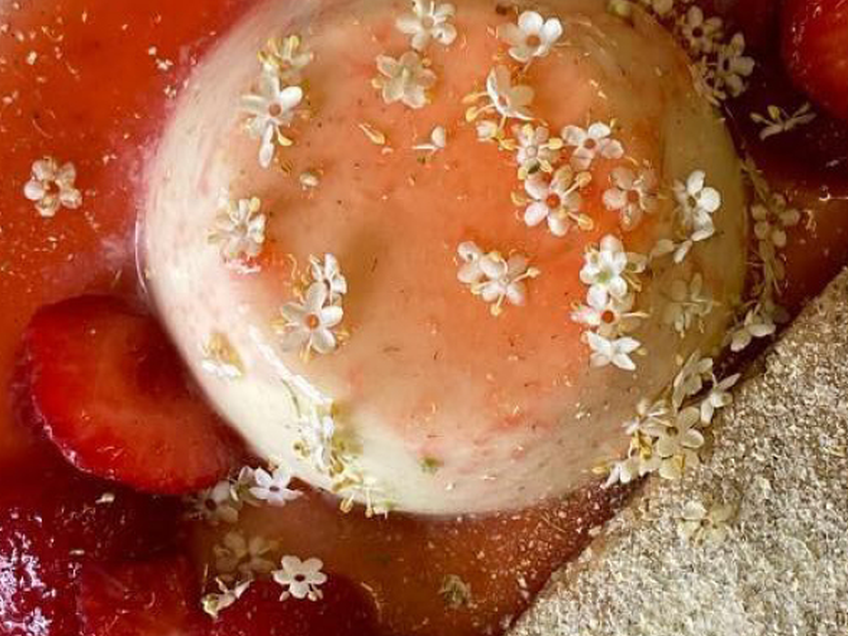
What's the range from the camera to the rectangular shortbread biscuit?
Answer:
Approximately 250 millimeters
